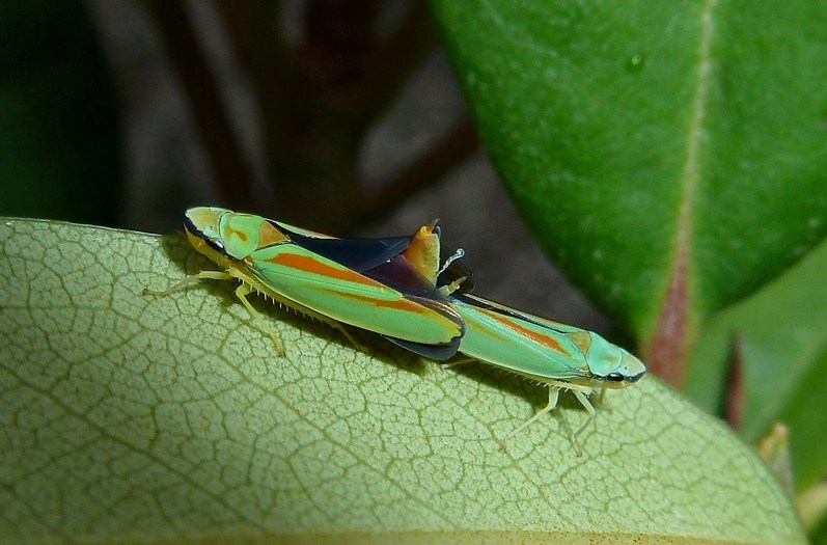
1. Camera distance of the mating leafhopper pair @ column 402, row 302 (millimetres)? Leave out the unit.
39
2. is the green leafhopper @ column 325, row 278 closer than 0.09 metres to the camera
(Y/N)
Y
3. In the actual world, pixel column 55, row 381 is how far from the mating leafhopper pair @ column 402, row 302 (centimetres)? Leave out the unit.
1
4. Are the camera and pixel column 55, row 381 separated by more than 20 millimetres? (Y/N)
Y
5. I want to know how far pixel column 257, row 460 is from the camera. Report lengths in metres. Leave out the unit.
0.03
